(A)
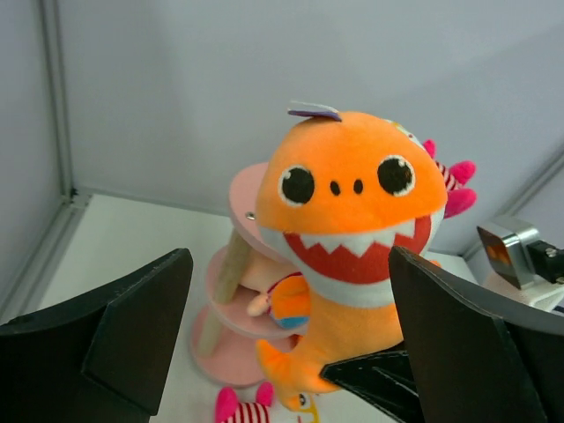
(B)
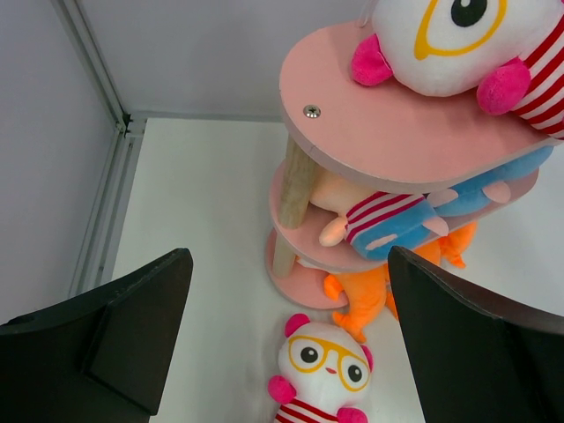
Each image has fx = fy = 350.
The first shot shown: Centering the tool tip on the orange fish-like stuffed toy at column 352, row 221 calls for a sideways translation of 4 cm right.
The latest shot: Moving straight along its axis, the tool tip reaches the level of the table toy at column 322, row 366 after 5 cm.
